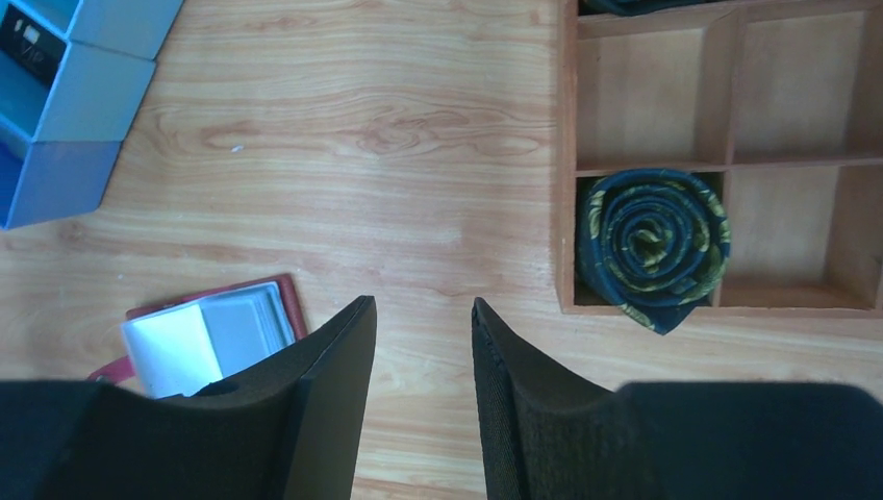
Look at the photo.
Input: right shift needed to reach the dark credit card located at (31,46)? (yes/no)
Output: no
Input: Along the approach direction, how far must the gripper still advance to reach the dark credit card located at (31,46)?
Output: 10.2 in
